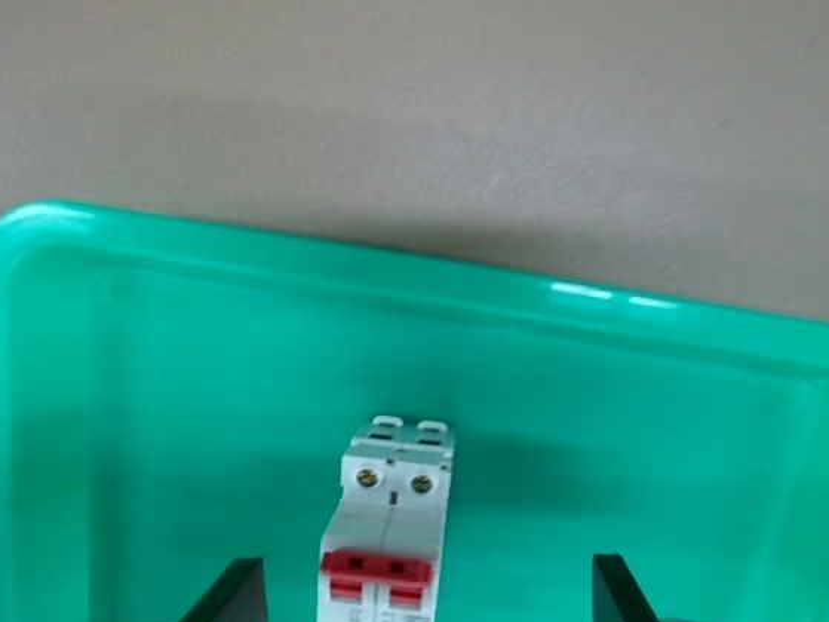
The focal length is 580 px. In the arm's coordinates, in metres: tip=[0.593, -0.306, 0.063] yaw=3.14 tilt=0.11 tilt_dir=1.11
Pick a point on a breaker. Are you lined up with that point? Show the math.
Breaker: at (384, 544)
Going straight down, the gripper lands at: (428, 565)
Offset right in the image ≈ -0.014 m
Offset up in the image ≈ 0.003 m
Image right, in the arm's axes = (cos(yaw), sin(yaw)) = (cos(3.14), sin(3.14)) = (-1.000, 0.002)
Image up, in the arm's axes = (-sin(yaw), cos(yaw)) = (-0.002, -1.000)
Move = offset right · image right + offset up · image up = -0.014 · (-1.000, 0.002) + 0.003 · (-0.002, -1.000) = (0.014, -0.003) m
Target = tip + move = (0.593, -0.306) + (0.014, -0.003) = (0.607, -0.309) m
Length of the move = √(0.014² + (-0.003)²) = 0.014 m
Lined up (within 0.02 m)? 0.014 < 0.02, so yes
